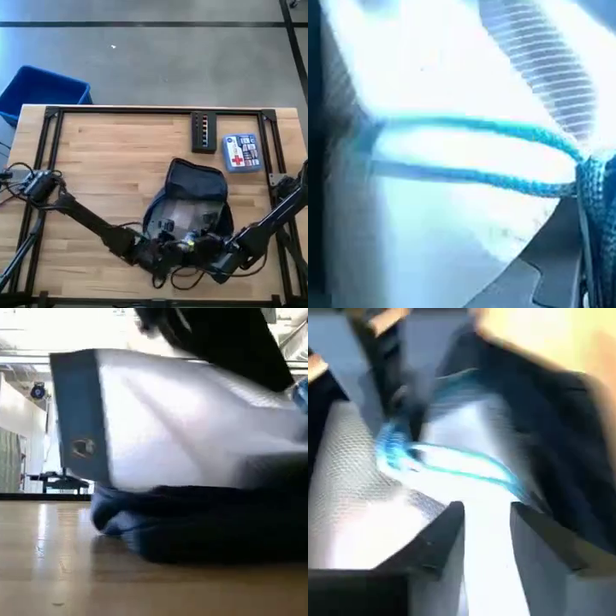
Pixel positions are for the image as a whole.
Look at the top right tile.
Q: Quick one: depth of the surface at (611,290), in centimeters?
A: 7.7 cm
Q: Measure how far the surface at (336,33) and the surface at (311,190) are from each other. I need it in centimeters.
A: 5.7 cm
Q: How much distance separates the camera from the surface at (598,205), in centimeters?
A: 8.1 cm
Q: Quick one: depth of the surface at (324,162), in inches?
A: 6.8 in
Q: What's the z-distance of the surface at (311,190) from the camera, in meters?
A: 0.170 m
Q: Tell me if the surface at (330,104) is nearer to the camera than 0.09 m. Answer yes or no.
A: No
